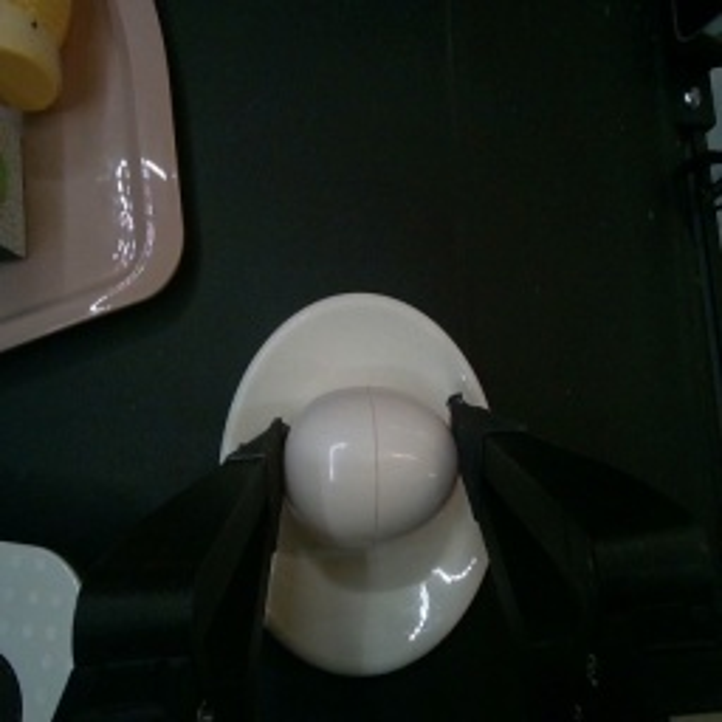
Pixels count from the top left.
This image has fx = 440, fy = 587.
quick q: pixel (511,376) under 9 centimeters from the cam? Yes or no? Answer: No.
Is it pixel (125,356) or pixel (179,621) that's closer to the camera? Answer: Pixel (179,621).
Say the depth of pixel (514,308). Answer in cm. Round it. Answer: Roughly 18 centimeters.
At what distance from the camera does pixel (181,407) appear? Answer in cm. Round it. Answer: Roughly 17 centimeters.
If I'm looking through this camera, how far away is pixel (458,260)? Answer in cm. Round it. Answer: Roughly 18 centimeters.
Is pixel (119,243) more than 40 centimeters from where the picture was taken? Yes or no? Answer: No.
